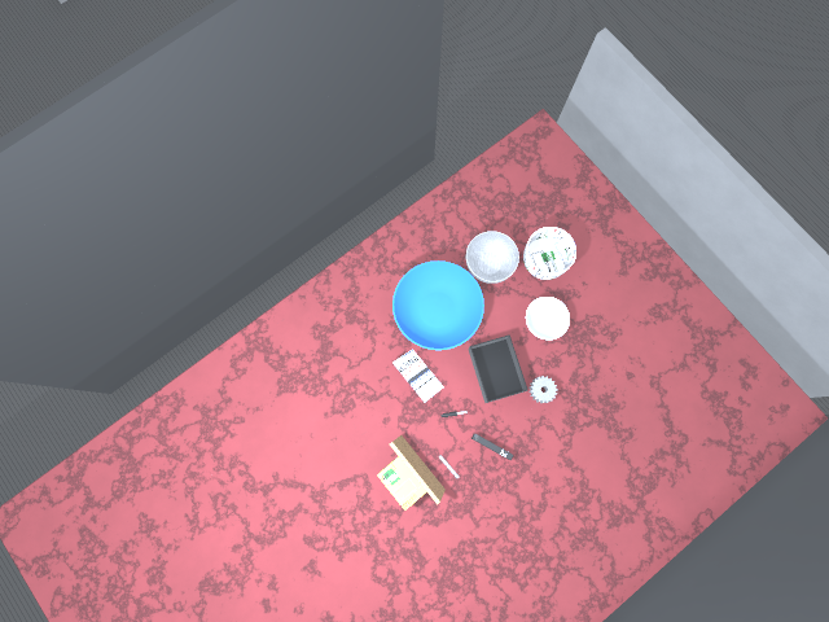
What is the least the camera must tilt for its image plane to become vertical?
78°

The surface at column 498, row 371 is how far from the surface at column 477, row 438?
124 mm

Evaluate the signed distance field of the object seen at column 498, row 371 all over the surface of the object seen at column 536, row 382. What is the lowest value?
8 mm

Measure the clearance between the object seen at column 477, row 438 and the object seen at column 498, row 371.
54 mm

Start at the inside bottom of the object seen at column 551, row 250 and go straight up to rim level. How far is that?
43 mm

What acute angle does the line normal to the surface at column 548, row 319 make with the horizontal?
89°

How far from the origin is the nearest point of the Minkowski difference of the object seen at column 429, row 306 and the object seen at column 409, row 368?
27 mm

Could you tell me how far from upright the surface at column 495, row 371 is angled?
90°

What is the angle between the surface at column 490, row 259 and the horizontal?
2°

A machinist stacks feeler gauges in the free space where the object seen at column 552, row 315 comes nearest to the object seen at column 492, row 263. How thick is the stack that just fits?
59 mm

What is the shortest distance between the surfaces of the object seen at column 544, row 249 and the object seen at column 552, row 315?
34 mm

